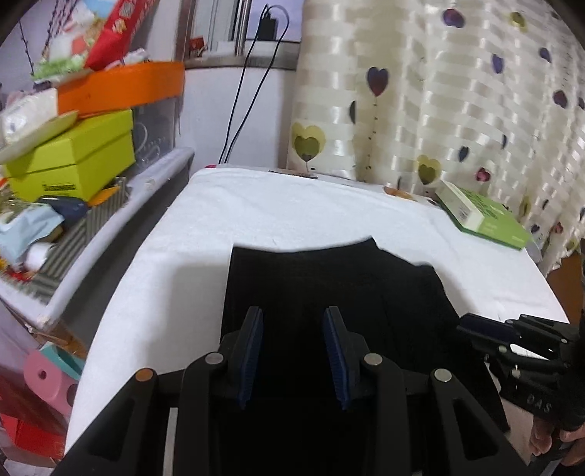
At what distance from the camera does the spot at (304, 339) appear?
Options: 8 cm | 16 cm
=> 16 cm
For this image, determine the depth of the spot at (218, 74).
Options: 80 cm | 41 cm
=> 41 cm
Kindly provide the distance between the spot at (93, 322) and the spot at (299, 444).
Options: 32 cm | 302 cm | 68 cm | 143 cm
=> 32 cm
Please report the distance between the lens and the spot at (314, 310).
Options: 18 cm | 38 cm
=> 18 cm
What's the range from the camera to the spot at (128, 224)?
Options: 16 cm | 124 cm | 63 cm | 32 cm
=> 32 cm
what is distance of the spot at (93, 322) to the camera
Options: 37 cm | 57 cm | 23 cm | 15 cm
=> 23 cm
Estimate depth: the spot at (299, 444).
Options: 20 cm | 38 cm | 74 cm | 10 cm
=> 10 cm
